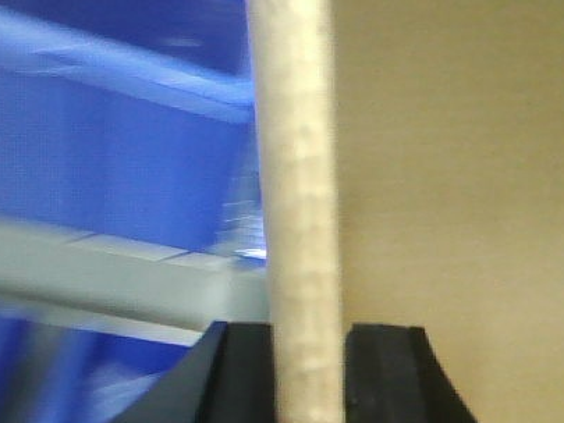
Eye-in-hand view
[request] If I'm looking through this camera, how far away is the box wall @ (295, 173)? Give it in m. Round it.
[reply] 0.09
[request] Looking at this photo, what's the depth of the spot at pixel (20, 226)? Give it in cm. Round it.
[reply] 49
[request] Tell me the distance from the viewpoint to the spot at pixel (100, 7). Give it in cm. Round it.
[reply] 72
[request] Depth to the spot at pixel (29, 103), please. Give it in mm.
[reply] 392
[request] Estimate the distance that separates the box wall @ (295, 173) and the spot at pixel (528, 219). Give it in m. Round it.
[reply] 0.25
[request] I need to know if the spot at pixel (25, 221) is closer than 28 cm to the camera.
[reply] No
